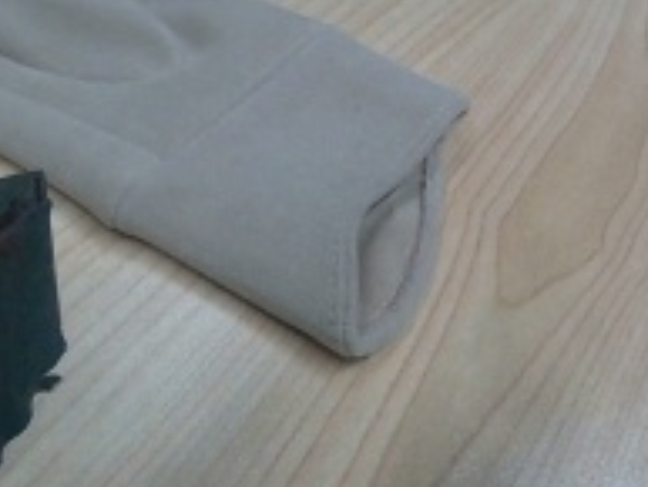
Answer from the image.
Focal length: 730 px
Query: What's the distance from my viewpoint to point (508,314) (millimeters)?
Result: About 155 millimetres.
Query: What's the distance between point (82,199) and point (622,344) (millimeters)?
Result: About 118 millimetres, straight-line.
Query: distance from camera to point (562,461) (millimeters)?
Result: Approximately 135 millimetres.
